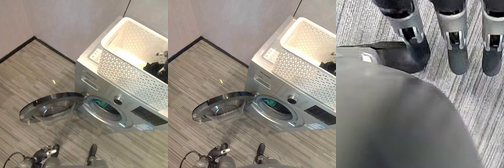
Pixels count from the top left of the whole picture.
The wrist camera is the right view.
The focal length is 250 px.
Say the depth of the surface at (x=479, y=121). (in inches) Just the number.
21.6
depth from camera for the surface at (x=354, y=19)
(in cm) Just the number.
53.6
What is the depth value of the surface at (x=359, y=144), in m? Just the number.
0.127
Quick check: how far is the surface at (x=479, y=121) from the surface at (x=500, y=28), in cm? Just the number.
42.8
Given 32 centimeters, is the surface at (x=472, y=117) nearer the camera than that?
Nope.
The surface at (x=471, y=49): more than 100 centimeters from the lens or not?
Nope.
